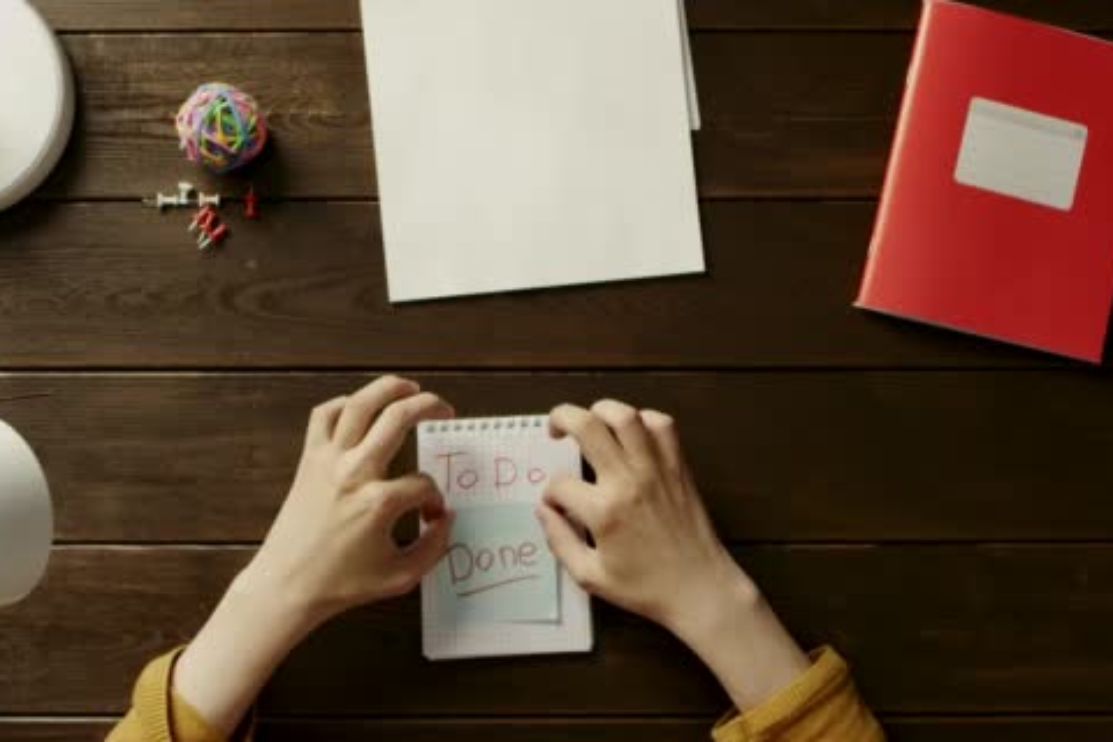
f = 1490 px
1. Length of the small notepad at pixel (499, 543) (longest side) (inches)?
~5.5 inches
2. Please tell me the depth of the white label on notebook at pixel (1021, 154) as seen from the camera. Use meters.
~0.889 meters
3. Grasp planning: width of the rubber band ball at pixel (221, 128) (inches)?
~2.1 inches
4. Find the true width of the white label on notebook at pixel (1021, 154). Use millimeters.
~71 millimeters
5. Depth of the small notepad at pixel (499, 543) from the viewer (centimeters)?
~87.5 centimeters
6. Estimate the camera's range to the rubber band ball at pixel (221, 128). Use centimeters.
~84.8 centimeters
